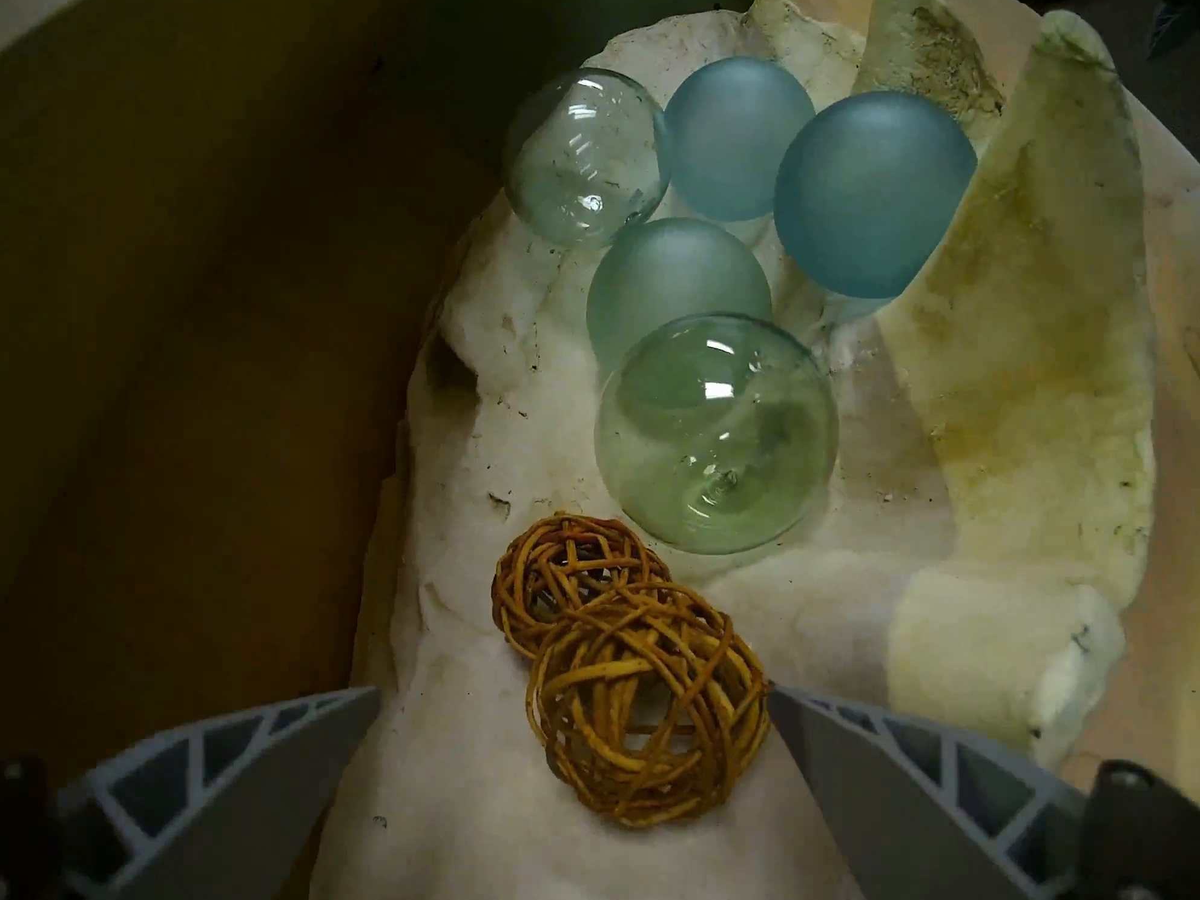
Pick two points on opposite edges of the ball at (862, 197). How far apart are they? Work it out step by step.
True span ≈ 8.6 cm
Endpoints: (809, 277), (927, 100)
Span in pixels = √((927 − 809)² + (277 − 100)²) = 213 px
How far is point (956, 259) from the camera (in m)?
0.185
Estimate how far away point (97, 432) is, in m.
0.271
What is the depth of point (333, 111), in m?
0.410
